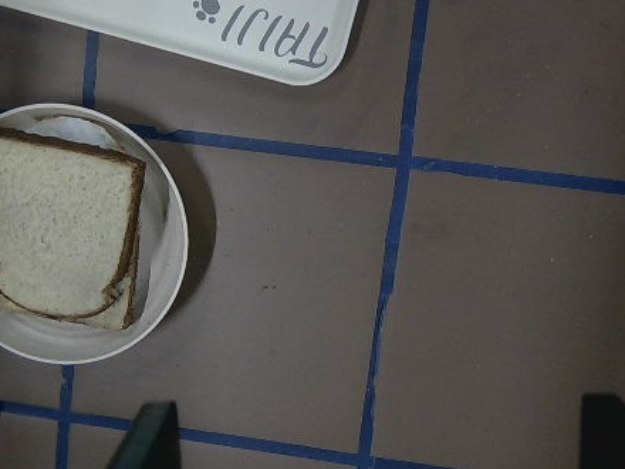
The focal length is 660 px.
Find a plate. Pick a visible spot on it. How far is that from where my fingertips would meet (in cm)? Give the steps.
Where the fingertips would meet: pixel (375, 412), depth ≈ 16.0 cm
Plate: pixel (37, 338), depth ≈ 51.6 cm
Forward = object depth - fingertip depth = 51.6 - 16.0 = 35.6 cm
Right of the fingertips ≈ -23.8 cm
Down from the fingertips ≈ 7.0 cm
Distance = √(forward² + right² + down²) = √(35.6² + (-23.8)² + 7.0²) = 43.4 cm
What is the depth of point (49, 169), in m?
0.47
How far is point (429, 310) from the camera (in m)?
0.50
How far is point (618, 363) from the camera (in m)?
0.49
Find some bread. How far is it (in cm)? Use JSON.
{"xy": [66, 196], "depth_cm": 47.5}
